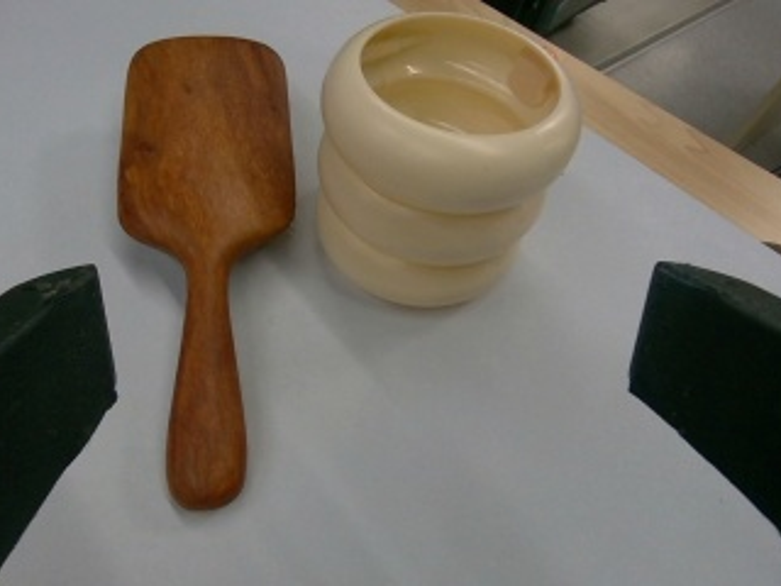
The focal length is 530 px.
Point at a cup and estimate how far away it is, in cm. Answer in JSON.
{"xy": [447, 147], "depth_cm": 18.0}
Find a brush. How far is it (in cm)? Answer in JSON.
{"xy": [203, 220], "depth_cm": 23.4}
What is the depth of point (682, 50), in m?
1.78
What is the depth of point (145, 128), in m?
0.25
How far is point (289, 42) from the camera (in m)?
0.38
